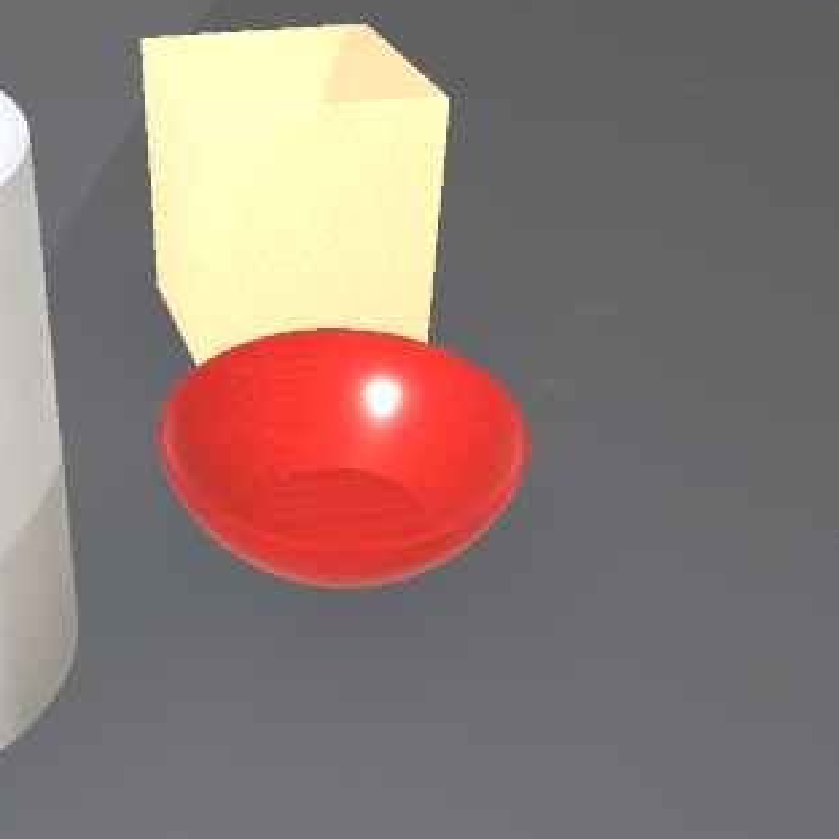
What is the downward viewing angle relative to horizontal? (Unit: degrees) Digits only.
36
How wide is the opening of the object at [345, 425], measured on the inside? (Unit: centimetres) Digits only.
8.2
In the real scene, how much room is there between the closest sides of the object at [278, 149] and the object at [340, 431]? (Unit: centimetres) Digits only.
2.8
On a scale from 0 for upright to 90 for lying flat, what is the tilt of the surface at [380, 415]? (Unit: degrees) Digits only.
41
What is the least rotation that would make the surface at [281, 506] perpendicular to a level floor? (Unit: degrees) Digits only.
90
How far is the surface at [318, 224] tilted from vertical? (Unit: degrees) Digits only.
0
